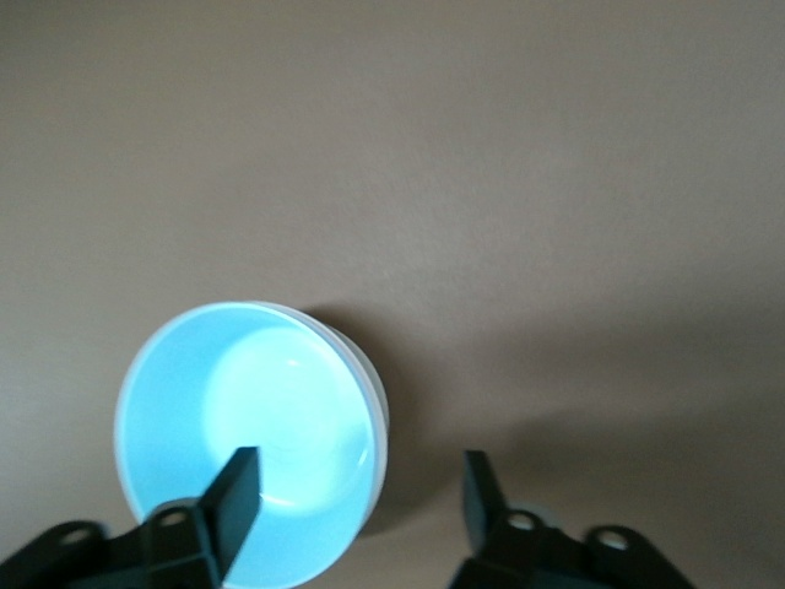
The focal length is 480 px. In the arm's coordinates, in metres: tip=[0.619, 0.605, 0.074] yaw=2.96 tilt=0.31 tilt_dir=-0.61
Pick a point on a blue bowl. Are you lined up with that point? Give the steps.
Blue bowl: at (236, 374)
Where the gripper would land: (417, 415)
Offset right in the image ~ -0.092 m
Offset up in the image ~ 0.021 m
Image right, in the arm's axes = (cos(yaw), sin(yaw)) = (cos(2.96), sin(2.96)) = (-0.984, 0.181)
Image up, in the arm's axes = (-sin(yaw), cos(yaw)) = (-0.181, -0.984)
Move = offset right * image right + offset up * image up = -0.092 * (-0.984, 0.181) + 0.021 * (-0.181, -0.984) = (0.087, -0.037) m
New position = tip + move = (0.619, 0.605) + (0.087, -0.037) = (0.706, 0.568) m
Length of the move = sqrt(0.087**2 + (-0.037)**2) = 0.095 m
Lined up (within 0.02 m)? 0.095 >= 0.02, so no
